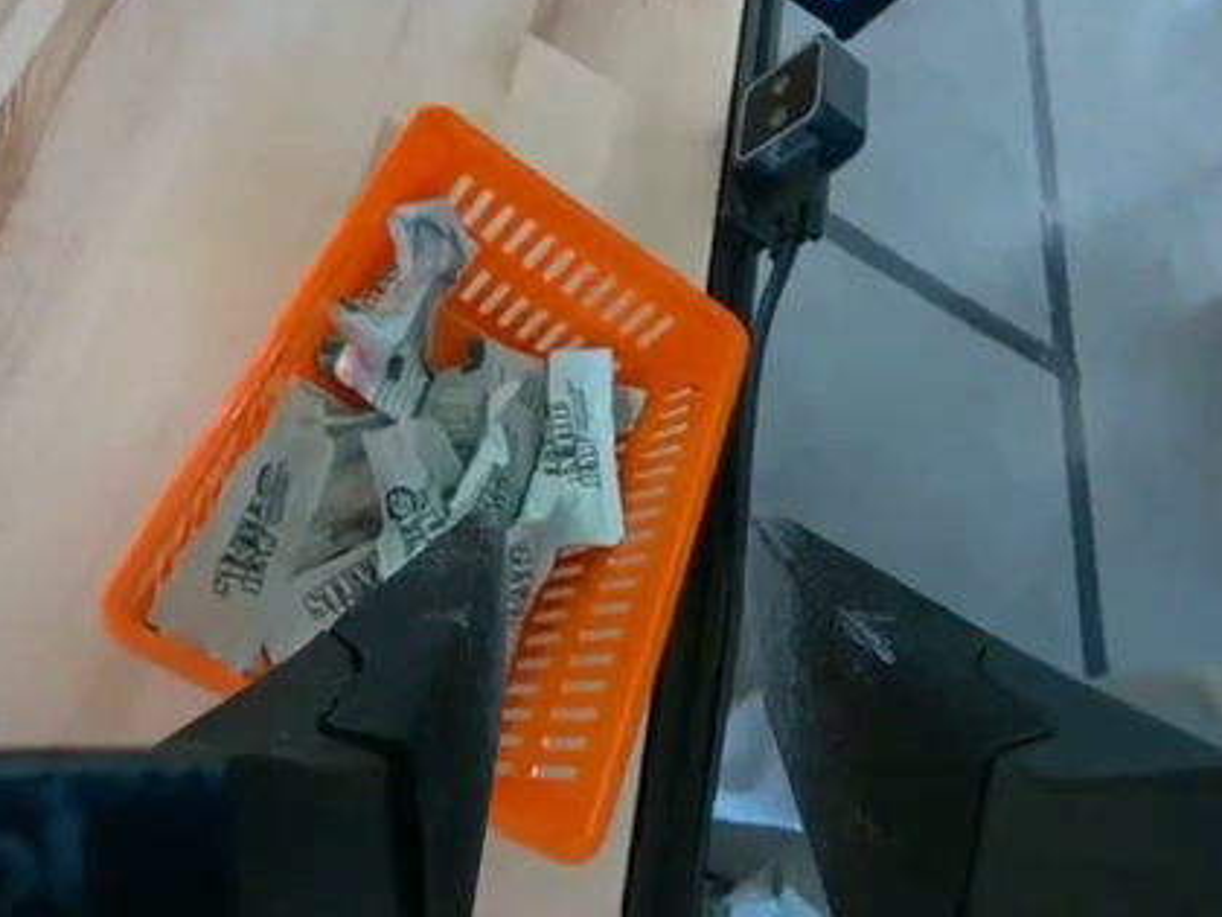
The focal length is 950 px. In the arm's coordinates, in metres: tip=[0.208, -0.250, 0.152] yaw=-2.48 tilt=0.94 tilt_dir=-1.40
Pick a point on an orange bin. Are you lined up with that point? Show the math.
Orange bin: pixel (562, 286)
Where the gripper would land if lowered straight down: (251, 709)
Error right in the image ≈ 0.060 m
Error up in the image ≈ 0.115 m
Image right, in the arm's axes = (cos(yaw), sin(yaw)) = (cos(-2.48), sin(-2.48)) = (-0.789, -0.614)
Image up, in the arm's axes = (-sin(yaw), cos(yaw)) = (0.614, -0.789)
Move = error right × image right + error up × image up = 0.060 × (-0.789, -0.614) + 0.115 × (0.614, -0.789) = (0.023, -0.128) m
Target = tip + move = (0.208, -0.250) + (0.023, -0.128) = (0.231, -0.378) m
Distance to move = √(0.023² + (-0.128)²) = 0.130 m
Lined up (within 0.02 m)? 0.130 ≥ 0.02, so no
